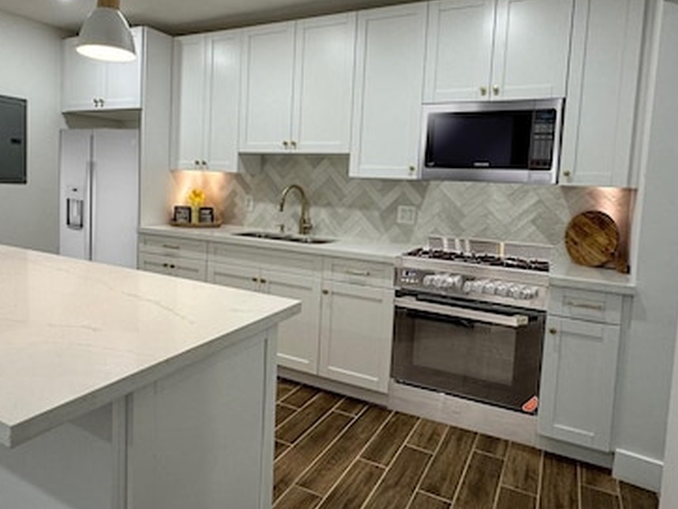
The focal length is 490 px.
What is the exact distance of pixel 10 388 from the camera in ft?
2.85

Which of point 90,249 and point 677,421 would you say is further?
point 90,249

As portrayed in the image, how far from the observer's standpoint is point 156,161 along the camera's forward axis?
363cm

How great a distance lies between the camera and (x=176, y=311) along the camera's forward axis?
1.41 metres

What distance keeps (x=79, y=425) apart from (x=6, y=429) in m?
0.37

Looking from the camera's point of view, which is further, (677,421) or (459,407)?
(459,407)

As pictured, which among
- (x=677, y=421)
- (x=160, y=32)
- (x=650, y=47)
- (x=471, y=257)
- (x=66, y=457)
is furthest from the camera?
(x=160, y=32)

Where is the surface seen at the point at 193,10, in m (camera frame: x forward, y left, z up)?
(3.23, 1.03, 1.73)

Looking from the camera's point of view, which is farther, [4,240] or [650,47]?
[4,240]

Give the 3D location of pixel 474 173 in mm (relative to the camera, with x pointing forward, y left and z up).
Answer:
(2772, -748, 473)

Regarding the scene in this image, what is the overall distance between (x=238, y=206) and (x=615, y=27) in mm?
2764

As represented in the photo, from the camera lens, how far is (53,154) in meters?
3.76

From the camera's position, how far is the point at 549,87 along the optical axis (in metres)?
2.57

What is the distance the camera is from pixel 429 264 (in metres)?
2.70

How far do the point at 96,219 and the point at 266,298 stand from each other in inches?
106

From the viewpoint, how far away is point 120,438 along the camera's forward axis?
3.46ft

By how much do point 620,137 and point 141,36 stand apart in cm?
310

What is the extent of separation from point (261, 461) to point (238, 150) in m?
2.42

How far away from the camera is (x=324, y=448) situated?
249cm

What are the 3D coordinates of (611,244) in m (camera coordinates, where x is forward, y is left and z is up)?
(2.68, -1.41, 0.07)

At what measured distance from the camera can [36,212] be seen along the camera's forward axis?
371 centimetres

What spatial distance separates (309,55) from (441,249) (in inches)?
60.4

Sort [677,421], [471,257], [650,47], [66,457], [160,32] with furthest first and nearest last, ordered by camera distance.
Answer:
[160,32]
[471,257]
[650,47]
[677,421]
[66,457]
